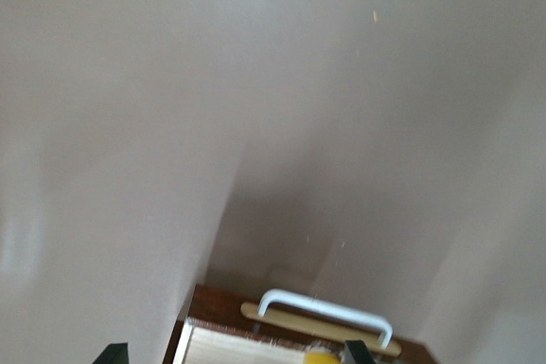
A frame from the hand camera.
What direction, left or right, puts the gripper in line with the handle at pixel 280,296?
Right!

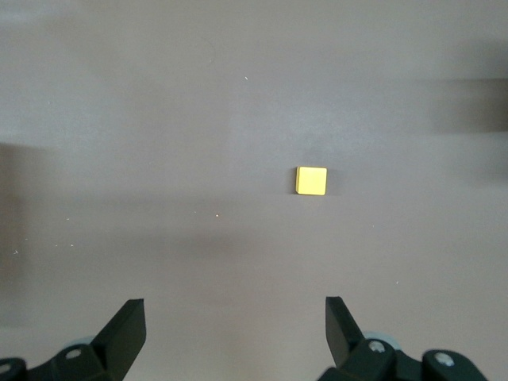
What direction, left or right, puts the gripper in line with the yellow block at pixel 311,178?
Right!

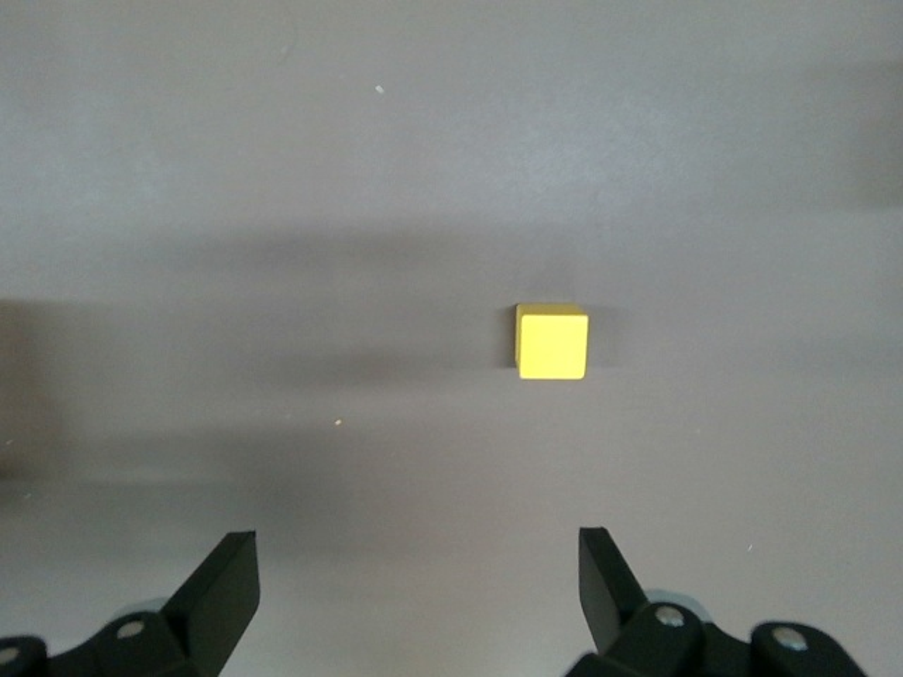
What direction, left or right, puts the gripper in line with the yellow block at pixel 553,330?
Right!

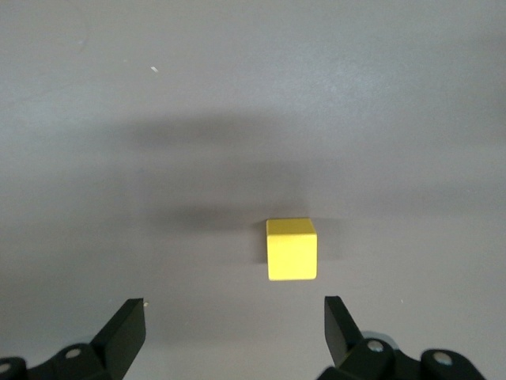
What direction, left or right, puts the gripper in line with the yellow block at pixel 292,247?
Right!

